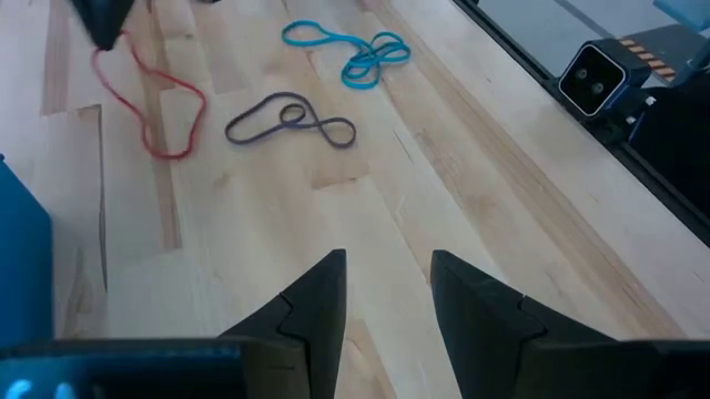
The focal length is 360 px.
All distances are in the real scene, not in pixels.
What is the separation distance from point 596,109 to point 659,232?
103 mm

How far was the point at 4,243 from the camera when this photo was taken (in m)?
0.17

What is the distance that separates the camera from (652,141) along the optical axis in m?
0.27

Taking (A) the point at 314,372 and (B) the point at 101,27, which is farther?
(B) the point at 101,27

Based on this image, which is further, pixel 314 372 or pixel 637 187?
pixel 637 187

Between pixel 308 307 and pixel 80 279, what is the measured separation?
207 mm

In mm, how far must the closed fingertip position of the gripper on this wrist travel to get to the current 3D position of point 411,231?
128

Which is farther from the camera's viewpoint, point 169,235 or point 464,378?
point 169,235

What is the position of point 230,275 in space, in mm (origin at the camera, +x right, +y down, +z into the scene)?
(-76, 43, 213)

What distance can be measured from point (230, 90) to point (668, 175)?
0.35 metres

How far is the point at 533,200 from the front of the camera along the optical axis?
25.4cm

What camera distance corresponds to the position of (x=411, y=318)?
0.20 m

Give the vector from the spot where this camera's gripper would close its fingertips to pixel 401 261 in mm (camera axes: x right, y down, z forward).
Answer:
(16, 17, 113)

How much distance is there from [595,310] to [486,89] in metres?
0.20

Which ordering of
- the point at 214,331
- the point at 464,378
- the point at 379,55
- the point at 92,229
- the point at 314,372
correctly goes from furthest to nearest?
1. the point at 379,55
2. the point at 92,229
3. the point at 214,331
4. the point at 464,378
5. the point at 314,372

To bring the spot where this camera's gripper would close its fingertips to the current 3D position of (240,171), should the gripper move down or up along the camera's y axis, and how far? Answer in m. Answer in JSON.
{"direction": "up", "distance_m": 0.042}

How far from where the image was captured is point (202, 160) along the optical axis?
0.26 m

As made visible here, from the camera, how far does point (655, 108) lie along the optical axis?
26.0 cm

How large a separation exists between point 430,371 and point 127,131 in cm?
27.3

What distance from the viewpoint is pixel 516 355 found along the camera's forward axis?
61 millimetres

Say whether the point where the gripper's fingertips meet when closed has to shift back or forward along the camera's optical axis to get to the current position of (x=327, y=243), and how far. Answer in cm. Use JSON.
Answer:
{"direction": "forward", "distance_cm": 11.8}

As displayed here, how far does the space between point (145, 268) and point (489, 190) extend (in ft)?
0.76

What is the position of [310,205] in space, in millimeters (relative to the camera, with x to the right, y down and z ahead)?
(-32, 2, 243)

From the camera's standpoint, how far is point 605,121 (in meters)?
0.29

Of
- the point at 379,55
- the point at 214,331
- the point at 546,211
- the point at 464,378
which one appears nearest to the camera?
the point at 464,378

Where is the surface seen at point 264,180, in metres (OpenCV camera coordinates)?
(-0.066, -0.016, 0.253)

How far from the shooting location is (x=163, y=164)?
0.842 feet
